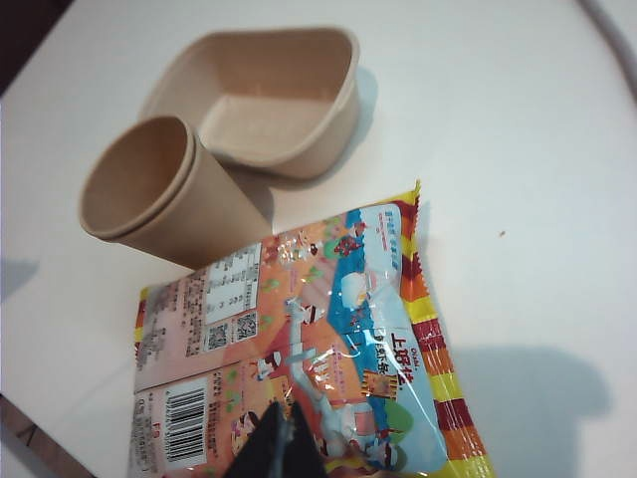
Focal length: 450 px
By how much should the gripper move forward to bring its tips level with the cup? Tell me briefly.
Something like 5.9 inches.
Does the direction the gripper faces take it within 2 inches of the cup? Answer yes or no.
No
